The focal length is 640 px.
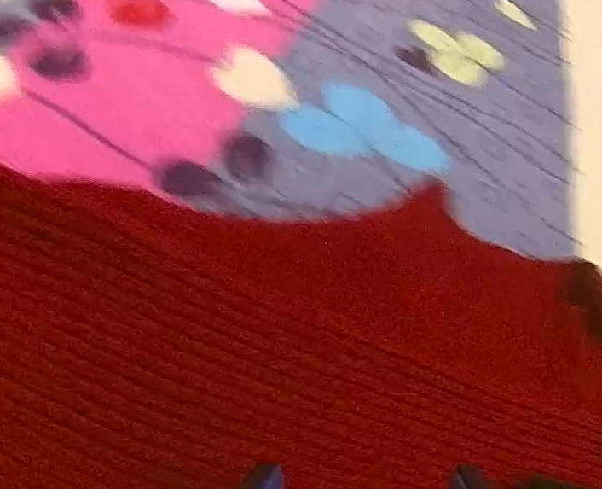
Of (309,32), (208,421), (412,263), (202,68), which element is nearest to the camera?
(208,421)

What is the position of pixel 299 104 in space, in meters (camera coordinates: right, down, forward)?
(-0.002, -0.072, 0.322)

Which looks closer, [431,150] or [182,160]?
[182,160]

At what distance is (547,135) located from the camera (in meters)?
0.415

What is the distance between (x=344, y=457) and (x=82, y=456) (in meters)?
0.086

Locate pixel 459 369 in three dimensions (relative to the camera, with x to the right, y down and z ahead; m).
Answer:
(0.062, 0.049, 0.241)

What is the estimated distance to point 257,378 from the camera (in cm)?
20.5

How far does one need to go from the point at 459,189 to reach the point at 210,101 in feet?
0.461

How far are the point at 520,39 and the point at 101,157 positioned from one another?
37.7cm

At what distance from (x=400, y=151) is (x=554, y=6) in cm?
36.7

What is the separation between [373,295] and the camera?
0.806ft

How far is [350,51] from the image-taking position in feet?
1.212

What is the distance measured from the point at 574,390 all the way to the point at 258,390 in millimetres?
157

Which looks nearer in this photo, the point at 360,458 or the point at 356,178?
the point at 360,458

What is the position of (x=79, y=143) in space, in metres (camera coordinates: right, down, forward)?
(-0.092, -0.043, 0.252)

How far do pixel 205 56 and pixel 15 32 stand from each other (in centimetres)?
9.7

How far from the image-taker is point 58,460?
0.167 meters

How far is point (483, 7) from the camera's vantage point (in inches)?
19.33

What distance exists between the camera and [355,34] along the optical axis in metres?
0.383

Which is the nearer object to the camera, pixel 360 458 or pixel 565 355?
pixel 360 458

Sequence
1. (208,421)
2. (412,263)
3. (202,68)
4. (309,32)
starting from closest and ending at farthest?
1. (208,421)
2. (412,263)
3. (202,68)
4. (309,32)

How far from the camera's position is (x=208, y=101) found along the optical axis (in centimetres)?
29.7

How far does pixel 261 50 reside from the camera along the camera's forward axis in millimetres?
334
